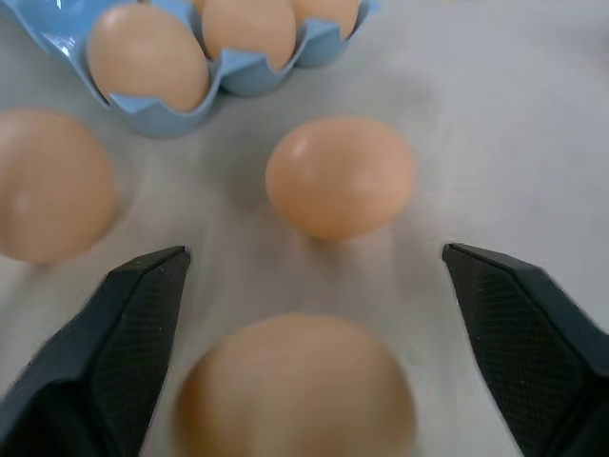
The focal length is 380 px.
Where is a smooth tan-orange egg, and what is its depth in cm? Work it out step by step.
Position in the image: (254, 26)
Edge pixels: (203, 35), (296, 35)
Size in the image = 296 − 203 = 93 px
Real size ≈ 3.8 cm
Distance from the camera = focal length × real size ÷ size in the image = 380 × 3.8 ÷ 93 = 15.5 cm
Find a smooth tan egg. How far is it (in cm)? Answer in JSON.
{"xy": [341, 171], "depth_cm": 10.7}
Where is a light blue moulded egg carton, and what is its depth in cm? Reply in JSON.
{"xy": [250, 73], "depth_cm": 15.2}
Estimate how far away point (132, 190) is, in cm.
13.9
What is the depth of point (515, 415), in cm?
7.0
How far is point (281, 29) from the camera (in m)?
0.150
